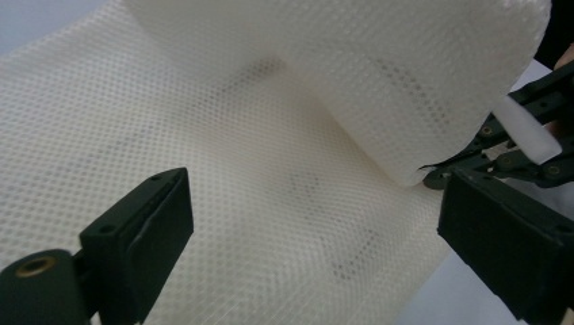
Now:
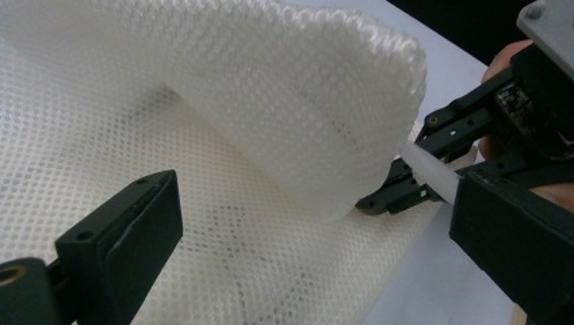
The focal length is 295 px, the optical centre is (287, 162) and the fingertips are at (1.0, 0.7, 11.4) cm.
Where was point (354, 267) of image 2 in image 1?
[418, 234]
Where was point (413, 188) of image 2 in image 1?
[484, 162]
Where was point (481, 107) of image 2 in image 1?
[554, 91]
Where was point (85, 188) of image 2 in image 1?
[186, 149]
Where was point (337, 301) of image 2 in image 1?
[405, 259]
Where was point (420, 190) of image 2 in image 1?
[488, 166]
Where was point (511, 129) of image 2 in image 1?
out of view
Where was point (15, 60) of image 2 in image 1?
[141, 36]
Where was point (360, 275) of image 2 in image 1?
[424, 241]
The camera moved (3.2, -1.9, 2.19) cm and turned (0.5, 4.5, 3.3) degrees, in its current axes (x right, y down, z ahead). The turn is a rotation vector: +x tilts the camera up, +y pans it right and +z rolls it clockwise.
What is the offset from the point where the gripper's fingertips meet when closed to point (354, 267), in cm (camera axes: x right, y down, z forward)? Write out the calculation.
Same point in image 1: (418, 234)
Lens distortion: small
Corrected for the turn = (418, 234) rotated by (-0.5, -4.5, -3.3) degrees = (395, 228)
Shift in x = 395 - 354 = 41 px
Pixels from centre = 395 - 287 = 108 px
Depth = (focal length * move right - pixels from centre * move ahead) / shift = (295 * 3.2 - 108 * 2.19) / 41 = (944 - 236.52) / 41 = 707.48 / 41 = 17.3 cm
Right of the camera = (x - centre x) * depth / focal length = (354 - 287) * 17.3 / 295 = 3.9 cm
Down from the camera = (y - centre y) * depth / focal length = (267 - 162) * 17.3 / 295 = 6.2 cm
Offset = (right, down, depth) - fingertips = (3.9, 6.2, 17.3) - (1.0, 0.7, 11.4) = (2.9, 5.5, 5.9) cm
Between the fingers? no
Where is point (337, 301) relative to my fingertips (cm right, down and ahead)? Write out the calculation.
Same point in image 1: (405, 259)
Lens distortion: small
Corrected for the turn = (405, 259) rotated by (-0.5, -4.5, -3.3) degrees = (384, 253)
Shift in y = 253 - 301 = -48 px
Pixels from centre = 253 - 162 = 91 px
Depth = (focal length * move down - pixels from centre * move ahead) / shift = (295 * (-1.9) - 91 * 2.19) / (-48) = (-560.5 - 199.29) / (-48) = -759.79 / (-48) = 15.8 cm
Right of the camera = (x - centre x) * depth / focal length = (337 - 287) * 15.8 / 295 = 2.7 cm
Down from the camera = (y - centre y) * depth / focal length = (301 - 162) * 15.8 / 295 = 7.4 cm
Offset = (right, down, depth) - fingertips = (2.7, 7.4, 15.8) - (1.0, 0.7, 11.4) = (1.7, 6.7, 4.4) cm
Between the fingers? no
